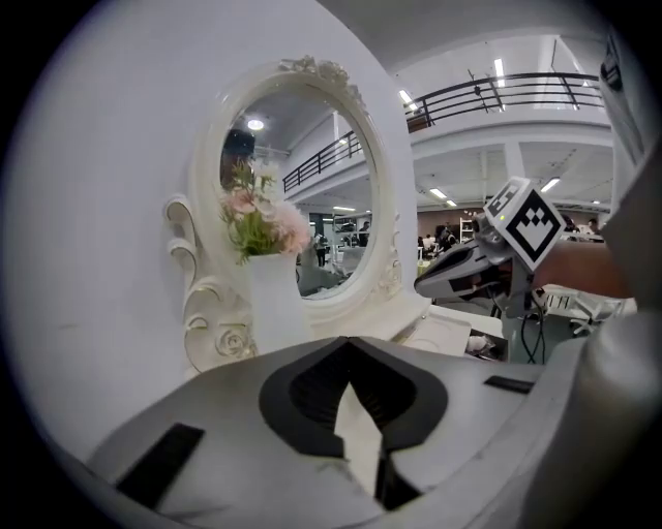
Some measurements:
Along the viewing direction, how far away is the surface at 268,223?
16.3 cm
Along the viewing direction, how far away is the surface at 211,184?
19.3 cm
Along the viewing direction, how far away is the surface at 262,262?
18.1 cm
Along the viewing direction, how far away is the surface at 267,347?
19.2 cm
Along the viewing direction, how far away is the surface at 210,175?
18.9 cm
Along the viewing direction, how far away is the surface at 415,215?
79.6 cm
